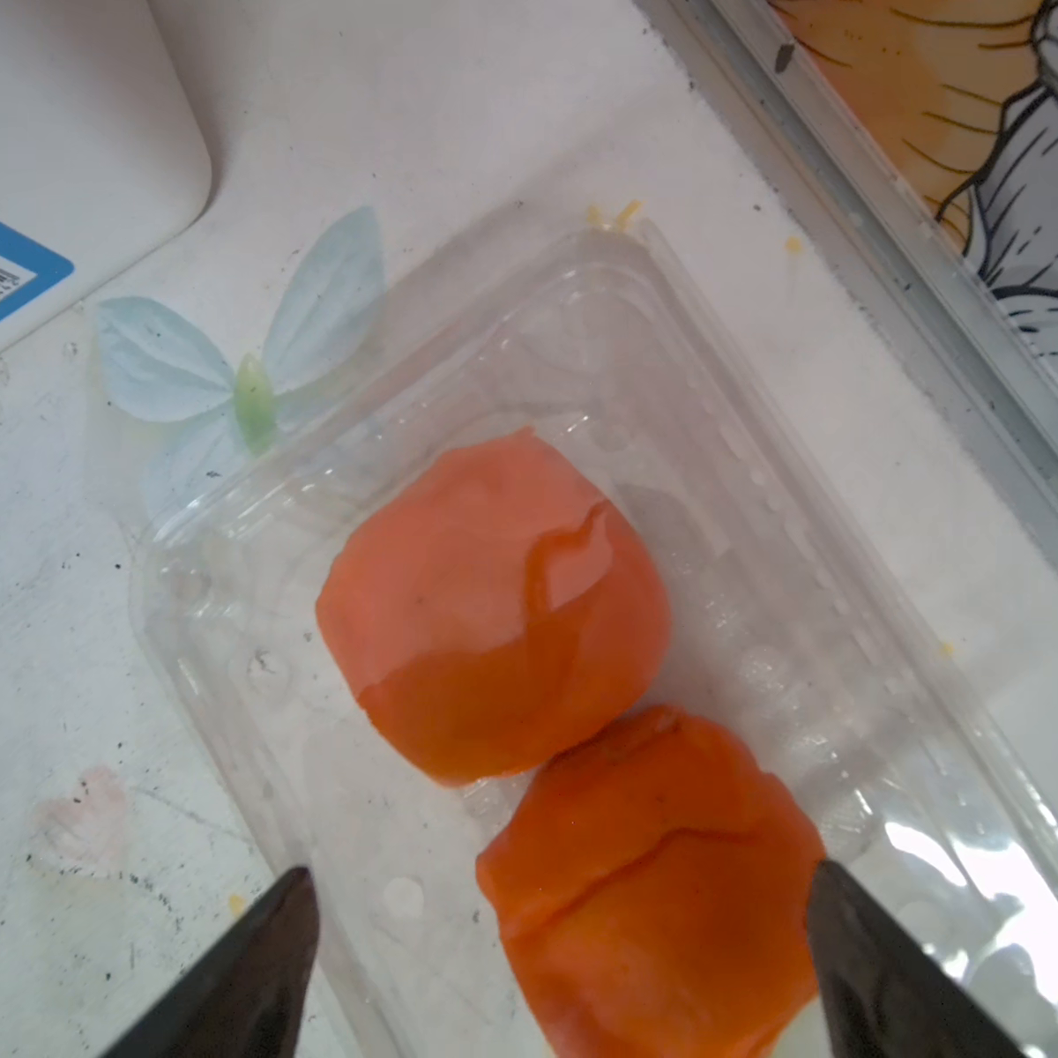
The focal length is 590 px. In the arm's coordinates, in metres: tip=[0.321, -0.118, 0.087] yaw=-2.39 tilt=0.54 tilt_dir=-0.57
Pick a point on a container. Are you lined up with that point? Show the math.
Container: at (575, 343)
Going straight down, the gripper lands at: (582, 813)
Gap right in the picture: about -0.010 m
Gap up in the picture: about 0.119 m
Picture right, in the arm's axes = (cos(yaw), sin(yaw)) = (cos(-2.39), sin(-2.39)) = (-0.731, -0.683)
Picture up, in the arm's axes = (-sin(yaw), cos(yaw)) = (0.683, -0.731)
Move = gap right * picture right + gap up * picture up = -0.010 * (-0.731, -0.683) + 0.119 * (0.683, -0.731) = (0.089, -0.080) m
New position = tip + move = (0.321, -0.118) + (0.089, -0.080) = (0.410, -0.198) m
Length of the move = sqrt(0.089^2 + (-0.080)^2) = 0.120 m
Lined up (within 0.02 m)? 0.120 >= 0.02, so no
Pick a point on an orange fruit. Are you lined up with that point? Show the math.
Orange fruit: at (493, 611)
Going straight down, the gripper lands at: (582, 813)
Gap right in the picture: about -0.019 m
Gap up in the picture: about 0.040 m
Picture right, in the arm's axes = (cos(yaw), sin(yaw)) = (cos(-2.39), sin(-2.39)) = (-0.731, -0.683)
Picture up, in the arm's axes = (-sin(yaw), cos(yaw)) = (0.683, -0.731)
Move = gap right * picture right + gap up * picture up = -0.019 * (-0.731, -0.683) + 0.040 * (0.683, -0.731) = (0.041, -0.016) m
New position = tip + move = (0.321, -0.118) + (0.041, -0.016) = (0.362, -0.134) m
Length of the move = sqrt(0.041^2 + (-0.016)^2) = 0.044 m
Lined up (within 0.02 m)? 0.044 >= 0.02, so no
